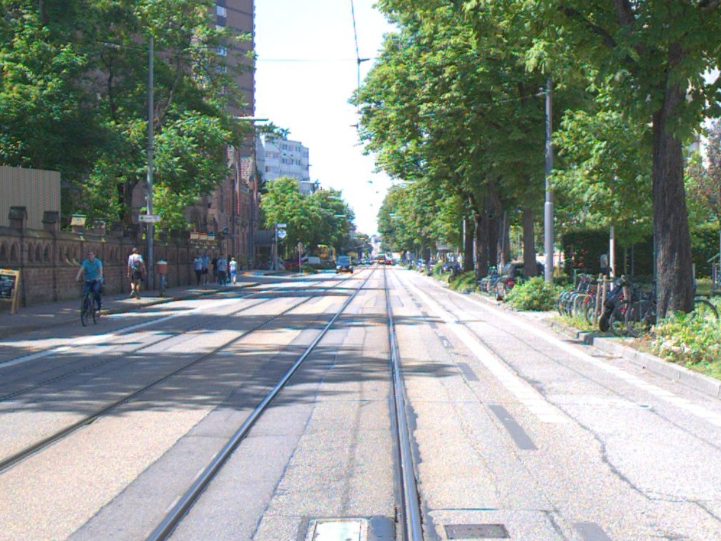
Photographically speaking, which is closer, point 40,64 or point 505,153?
point 505,153

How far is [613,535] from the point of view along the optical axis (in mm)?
7058

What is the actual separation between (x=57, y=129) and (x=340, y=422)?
39976 millimetres

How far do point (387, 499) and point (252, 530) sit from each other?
1.11 metres

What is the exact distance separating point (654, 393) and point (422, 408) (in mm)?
3613

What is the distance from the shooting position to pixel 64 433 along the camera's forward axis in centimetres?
1135

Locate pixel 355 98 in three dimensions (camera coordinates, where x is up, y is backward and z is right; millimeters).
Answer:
(7909, -59578, -198)

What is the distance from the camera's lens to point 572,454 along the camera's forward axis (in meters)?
9.90

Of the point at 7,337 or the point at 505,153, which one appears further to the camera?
the point at 505,153

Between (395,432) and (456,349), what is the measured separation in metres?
10.7

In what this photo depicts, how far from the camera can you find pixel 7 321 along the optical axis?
105 ft

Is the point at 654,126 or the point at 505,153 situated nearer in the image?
the point at 654,126

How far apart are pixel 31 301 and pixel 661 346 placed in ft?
81.0

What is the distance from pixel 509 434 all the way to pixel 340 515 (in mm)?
3980

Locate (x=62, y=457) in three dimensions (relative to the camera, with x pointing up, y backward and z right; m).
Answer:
(-1.39, -9.78, -2.33)

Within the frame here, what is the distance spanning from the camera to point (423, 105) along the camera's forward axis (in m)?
42.2

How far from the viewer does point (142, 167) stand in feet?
204

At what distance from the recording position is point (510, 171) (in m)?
41.3

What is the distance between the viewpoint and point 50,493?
8.24 metres

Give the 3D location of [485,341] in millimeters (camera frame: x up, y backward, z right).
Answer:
(-1342, -24359, 2481)

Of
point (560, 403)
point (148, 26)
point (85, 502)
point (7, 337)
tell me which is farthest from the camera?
point (148, 26)

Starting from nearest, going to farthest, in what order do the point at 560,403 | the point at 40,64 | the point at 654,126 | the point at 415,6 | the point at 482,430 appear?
1. the point at 482,430
2. the point at 560,403
3. the point at 654,126
4. the point at 415,6
5. the point at 40,64

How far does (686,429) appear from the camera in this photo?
11662 millimetres
